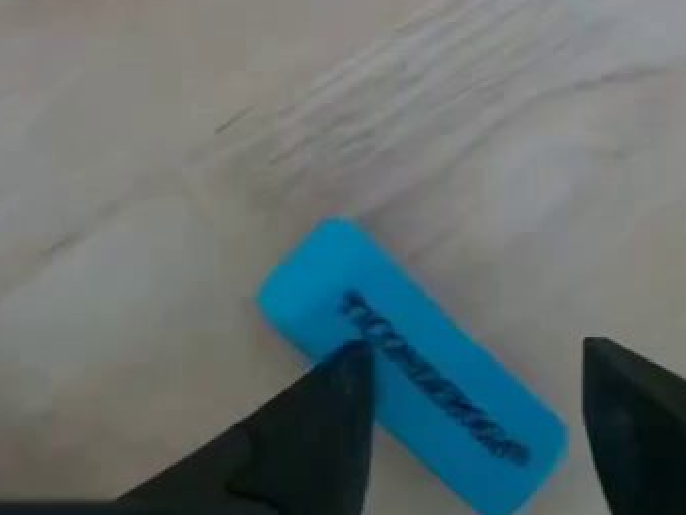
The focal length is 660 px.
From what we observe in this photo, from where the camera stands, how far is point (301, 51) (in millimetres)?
116

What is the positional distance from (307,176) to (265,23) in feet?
0.091

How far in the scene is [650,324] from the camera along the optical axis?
118 mm

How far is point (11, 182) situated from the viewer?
11.3cm

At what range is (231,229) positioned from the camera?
115 millimetres

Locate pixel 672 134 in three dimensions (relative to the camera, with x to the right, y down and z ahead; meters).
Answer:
(0.063, -0.024, 0.118)

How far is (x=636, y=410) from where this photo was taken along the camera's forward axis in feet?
0.265

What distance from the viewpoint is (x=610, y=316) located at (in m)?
0.117

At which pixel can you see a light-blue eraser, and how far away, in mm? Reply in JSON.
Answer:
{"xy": [412, 372], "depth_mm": 103}

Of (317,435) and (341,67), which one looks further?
(341,67)

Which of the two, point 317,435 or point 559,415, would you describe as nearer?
point 317,435

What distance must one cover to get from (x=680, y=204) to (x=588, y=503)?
59mm

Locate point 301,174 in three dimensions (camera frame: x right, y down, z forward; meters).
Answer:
(-0.007, -0.014, 0.115)

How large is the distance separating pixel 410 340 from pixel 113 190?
56 millimetres

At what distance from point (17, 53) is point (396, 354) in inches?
3.15

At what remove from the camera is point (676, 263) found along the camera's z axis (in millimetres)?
118

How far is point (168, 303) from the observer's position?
11.4 cm
